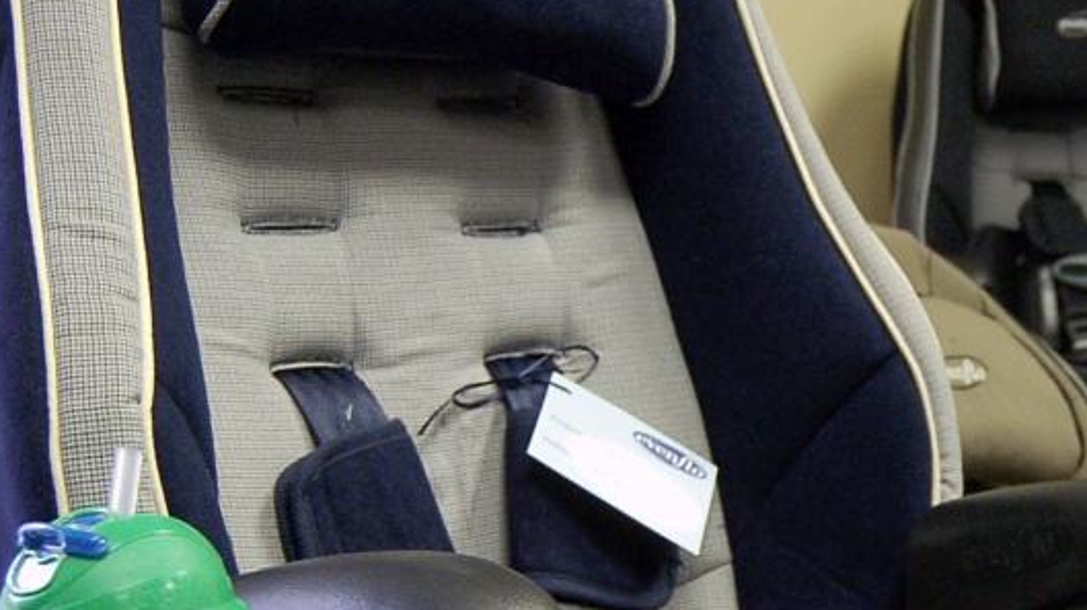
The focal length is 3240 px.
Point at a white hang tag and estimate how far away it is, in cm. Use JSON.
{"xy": [625, 463], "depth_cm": 135.3}
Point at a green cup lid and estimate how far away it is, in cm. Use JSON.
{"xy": [114, 608], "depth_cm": 93.9}
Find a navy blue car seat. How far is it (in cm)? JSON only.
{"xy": [366, 358], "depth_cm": 133.2}
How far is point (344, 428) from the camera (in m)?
1.29
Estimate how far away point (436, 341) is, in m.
1.35
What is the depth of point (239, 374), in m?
1.27
